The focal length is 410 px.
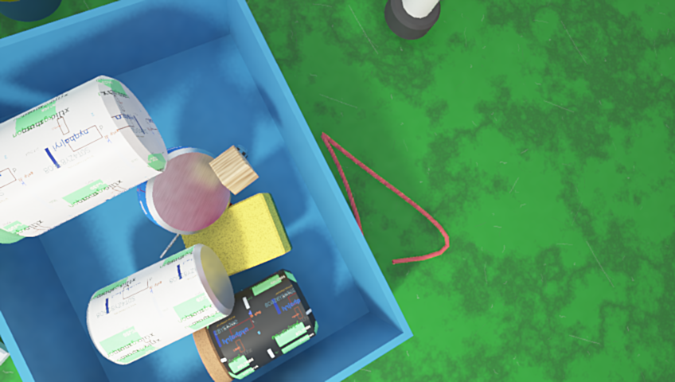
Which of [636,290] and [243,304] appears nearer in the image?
[243,304]

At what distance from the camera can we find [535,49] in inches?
23.64

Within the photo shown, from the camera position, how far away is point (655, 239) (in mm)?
604

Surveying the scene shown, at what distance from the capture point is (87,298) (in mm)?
439

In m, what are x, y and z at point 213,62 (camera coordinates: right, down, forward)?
(-0.152, -0.158, 0.498)

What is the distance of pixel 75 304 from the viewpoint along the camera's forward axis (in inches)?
17.18

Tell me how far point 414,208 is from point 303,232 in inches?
5.87

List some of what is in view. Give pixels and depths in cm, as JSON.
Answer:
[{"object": "can", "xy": [159, 305], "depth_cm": 35.0}, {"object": "sponge", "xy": [245, 234], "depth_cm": 42.6}, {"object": "jar", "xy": [256, 328], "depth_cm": 39.5}]

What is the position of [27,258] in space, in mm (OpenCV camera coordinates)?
(-302, 66, 396)

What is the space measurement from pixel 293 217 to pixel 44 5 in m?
0.366

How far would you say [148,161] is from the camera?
0.317 metres

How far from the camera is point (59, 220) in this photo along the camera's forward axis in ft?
1.065

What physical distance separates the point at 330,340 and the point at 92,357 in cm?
25.2

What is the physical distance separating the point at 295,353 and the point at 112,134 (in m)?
0.316

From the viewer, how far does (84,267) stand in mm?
442

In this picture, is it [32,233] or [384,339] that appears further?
[384,339]

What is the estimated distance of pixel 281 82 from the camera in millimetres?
391

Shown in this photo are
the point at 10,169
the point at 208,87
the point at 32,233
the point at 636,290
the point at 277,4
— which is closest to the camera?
the point at 10,169
